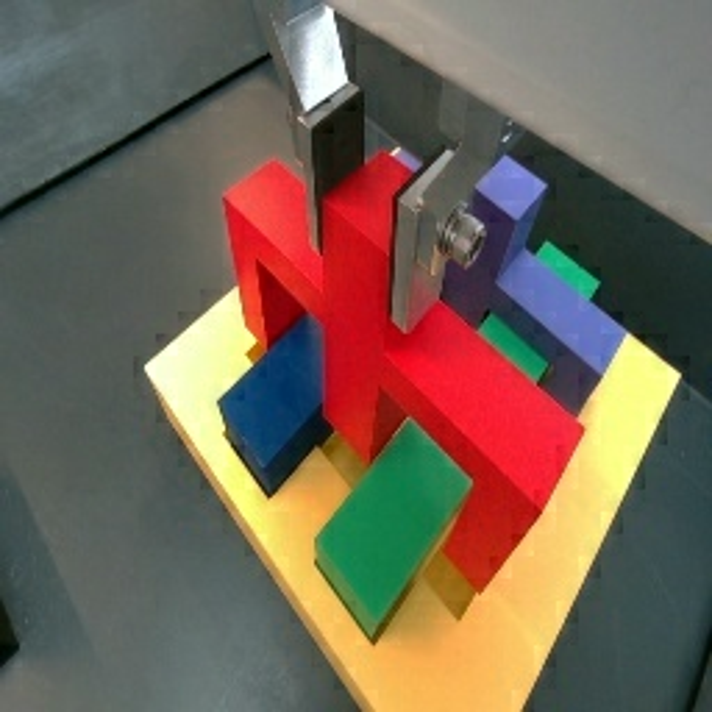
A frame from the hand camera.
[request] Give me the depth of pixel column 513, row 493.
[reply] Maybe 13.3 cm.
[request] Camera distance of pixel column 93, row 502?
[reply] Depth: 27.2 cm.
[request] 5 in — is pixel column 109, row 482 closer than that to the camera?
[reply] Nope.
